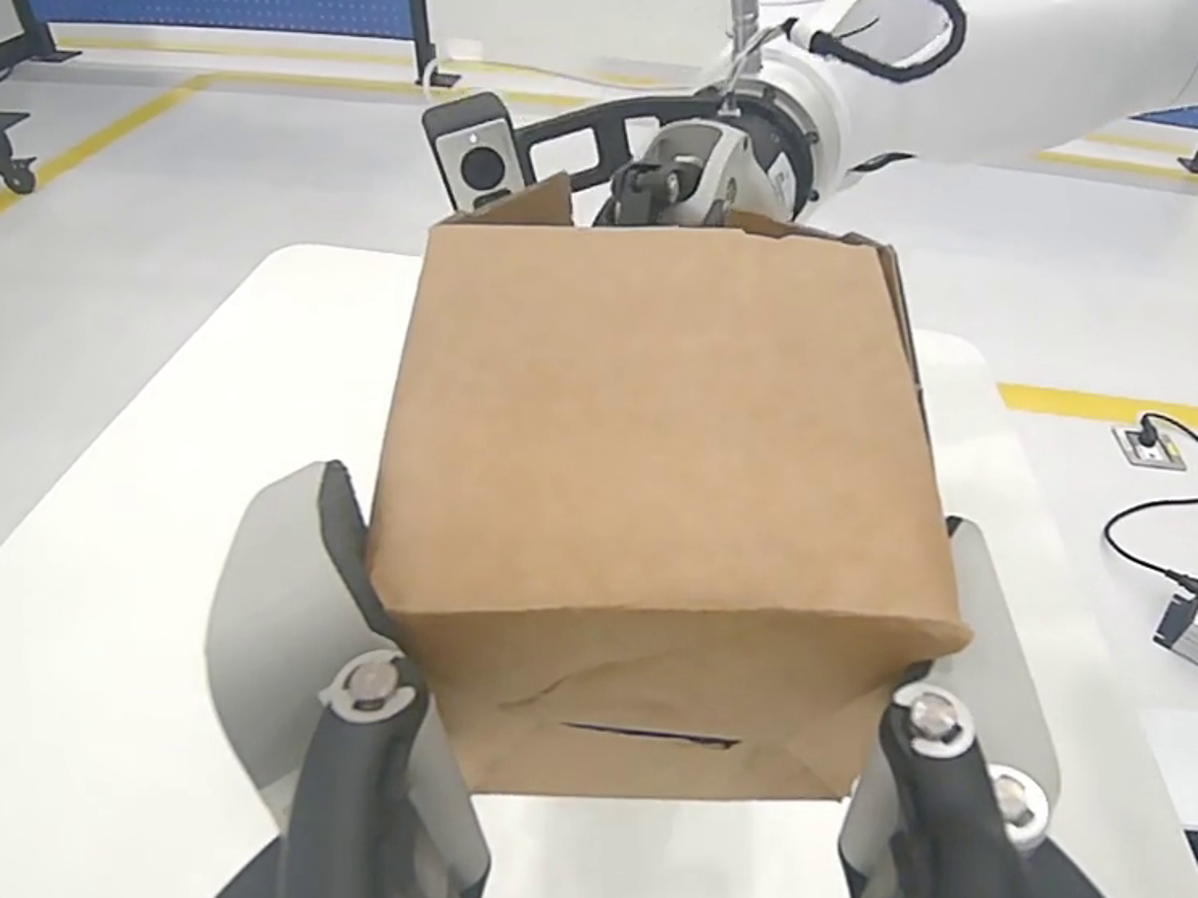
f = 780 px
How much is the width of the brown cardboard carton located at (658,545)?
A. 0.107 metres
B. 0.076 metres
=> B
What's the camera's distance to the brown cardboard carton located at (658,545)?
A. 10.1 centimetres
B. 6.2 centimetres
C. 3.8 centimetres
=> A
